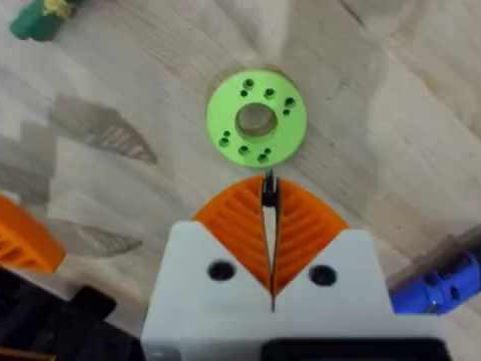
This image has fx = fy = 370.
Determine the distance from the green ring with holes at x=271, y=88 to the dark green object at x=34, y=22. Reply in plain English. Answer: The estimated distance from the dark green object at x=34, y=22 to the green ring with holes at x=271, y=88 is 18.9 centimetres.
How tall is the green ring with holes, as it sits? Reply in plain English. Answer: In this pose, the height of the green ring with holes is 2.1 centimetres.
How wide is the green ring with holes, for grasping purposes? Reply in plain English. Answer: The span of the green ring with holes from edge to edge is 8.7 centimetres.
